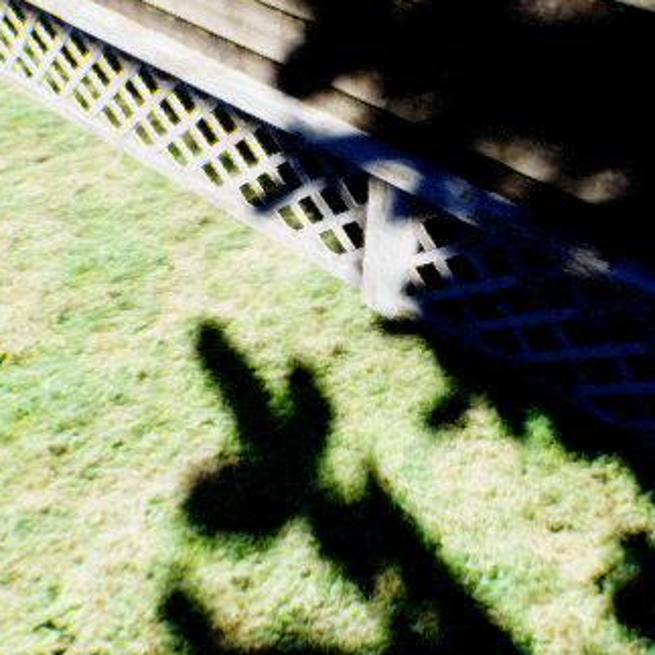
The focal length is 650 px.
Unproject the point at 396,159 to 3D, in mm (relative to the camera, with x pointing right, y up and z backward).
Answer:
(289, 703, -2603)

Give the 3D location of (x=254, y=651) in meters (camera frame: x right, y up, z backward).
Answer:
(-0.24, -1.13, -2.53)

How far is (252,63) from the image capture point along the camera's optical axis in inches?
114

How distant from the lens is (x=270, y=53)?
2.79 meters

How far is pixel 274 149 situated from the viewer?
4.41 metres

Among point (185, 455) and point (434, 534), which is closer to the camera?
point (434, 534)

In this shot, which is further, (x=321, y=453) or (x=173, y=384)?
(x=173, y=384)

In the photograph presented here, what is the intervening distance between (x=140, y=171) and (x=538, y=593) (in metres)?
3.29

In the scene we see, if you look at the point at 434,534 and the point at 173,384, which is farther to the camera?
the point at 173,384

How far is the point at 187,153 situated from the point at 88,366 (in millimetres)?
1408

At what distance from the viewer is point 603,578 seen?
2.65m

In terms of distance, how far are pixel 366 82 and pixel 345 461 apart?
1639 mm

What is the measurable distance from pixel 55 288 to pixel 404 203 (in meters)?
1.94

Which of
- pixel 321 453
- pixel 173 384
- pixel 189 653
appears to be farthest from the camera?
pixel 173 384

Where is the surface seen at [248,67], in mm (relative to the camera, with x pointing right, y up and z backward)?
(-364, 1217, -2943)

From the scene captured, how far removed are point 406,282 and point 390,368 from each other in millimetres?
455

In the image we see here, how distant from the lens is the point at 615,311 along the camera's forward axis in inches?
101

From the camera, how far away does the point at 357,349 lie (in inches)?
132

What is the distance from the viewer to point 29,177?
13.7 ft

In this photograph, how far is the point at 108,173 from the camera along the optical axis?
4.21m

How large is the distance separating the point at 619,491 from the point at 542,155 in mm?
1583

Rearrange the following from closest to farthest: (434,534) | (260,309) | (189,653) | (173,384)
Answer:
(189,653) → (434,534) → (173,384) → (260,309)

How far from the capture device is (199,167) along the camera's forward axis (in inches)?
154
